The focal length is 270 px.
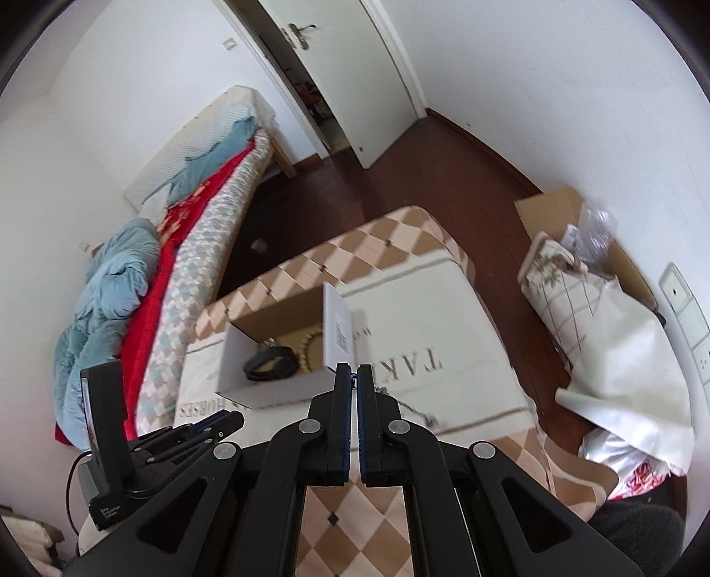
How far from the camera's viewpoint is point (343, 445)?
0.248 ft

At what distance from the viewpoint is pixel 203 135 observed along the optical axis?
1580mm

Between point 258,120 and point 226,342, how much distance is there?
1.88 m

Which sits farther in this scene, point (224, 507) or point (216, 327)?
point (216, 327)

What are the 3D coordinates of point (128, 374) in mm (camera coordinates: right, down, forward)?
(-589, 189, 519)

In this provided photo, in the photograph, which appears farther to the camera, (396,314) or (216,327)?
(216,327)

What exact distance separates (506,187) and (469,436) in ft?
3.79

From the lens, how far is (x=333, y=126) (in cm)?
253.5

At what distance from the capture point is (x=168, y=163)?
1.68 meters

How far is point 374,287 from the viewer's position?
39.8 centimetres

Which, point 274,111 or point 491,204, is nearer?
point 491,204

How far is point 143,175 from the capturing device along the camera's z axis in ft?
5.61

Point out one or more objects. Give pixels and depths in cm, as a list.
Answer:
- cloth (412,410): 27.7 cm

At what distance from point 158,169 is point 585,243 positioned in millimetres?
2750

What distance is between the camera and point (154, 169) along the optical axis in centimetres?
168.9

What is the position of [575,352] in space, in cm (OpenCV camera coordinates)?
(46.2, 10.4, 42.2)

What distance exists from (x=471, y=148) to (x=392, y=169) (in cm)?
48.7

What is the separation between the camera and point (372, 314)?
37.3cm
